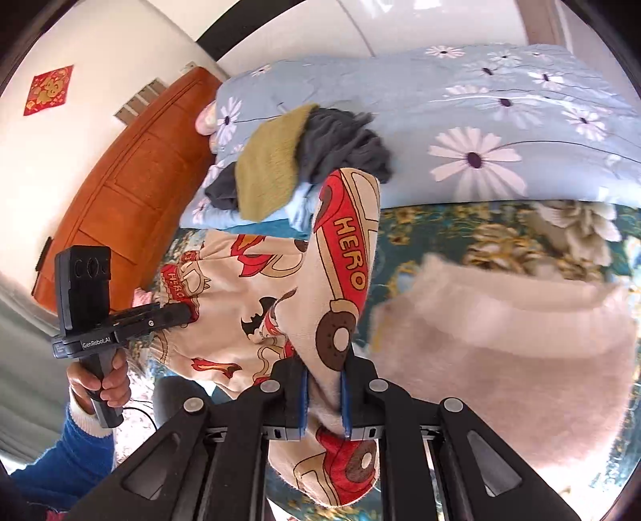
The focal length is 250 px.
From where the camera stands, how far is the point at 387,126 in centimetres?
55.6

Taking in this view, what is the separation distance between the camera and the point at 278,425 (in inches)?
2.73

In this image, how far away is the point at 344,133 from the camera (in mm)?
538

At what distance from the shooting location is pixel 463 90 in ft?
1.575

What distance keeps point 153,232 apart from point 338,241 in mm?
1314

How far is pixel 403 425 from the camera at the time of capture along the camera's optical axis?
6.3 centimetres

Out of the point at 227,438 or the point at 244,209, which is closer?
the point at 227,438

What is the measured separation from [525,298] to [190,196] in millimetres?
1453

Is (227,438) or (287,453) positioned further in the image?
(287,453)

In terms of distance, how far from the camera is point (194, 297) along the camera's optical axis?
19.1 cm

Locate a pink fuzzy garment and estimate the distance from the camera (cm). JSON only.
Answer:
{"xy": [501, 361], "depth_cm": 17.6}

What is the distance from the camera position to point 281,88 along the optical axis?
2.794ft

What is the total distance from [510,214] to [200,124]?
1468mm

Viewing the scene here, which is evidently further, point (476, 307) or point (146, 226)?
point (146, 226)

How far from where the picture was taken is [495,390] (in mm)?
166

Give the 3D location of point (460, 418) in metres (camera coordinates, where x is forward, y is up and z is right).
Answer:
(0.064, -0.049, 0.048)

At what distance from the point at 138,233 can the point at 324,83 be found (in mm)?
1163

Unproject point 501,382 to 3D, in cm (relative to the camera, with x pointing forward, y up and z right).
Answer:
(16.6, -9.9, 16.9)

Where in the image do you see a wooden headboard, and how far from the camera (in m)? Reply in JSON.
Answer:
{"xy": [120, 209], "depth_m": 0.897}
